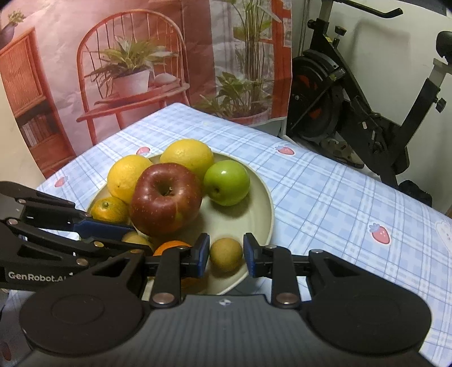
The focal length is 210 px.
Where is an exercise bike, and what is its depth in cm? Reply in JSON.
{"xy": [319, 112], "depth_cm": 92.3}
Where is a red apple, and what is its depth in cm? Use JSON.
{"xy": [167, 198], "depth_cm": 16.0}
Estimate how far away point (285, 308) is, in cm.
5.2
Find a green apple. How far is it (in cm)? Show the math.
Location: (226, 180)
Edges: (213, 164), (241, 200)
Span in the image = √((241 − 213)² + (200 − 164)²) = 46 px
Actual span ≈ 4.3 cm
Depth = focal length × actual span ÷ span in the image = 210 × 4.3 ÷ 46 = 19.6 cm
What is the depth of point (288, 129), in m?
1.145
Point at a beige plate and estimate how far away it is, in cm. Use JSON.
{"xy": [253, 214], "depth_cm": 20.4}
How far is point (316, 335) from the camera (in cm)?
3.8
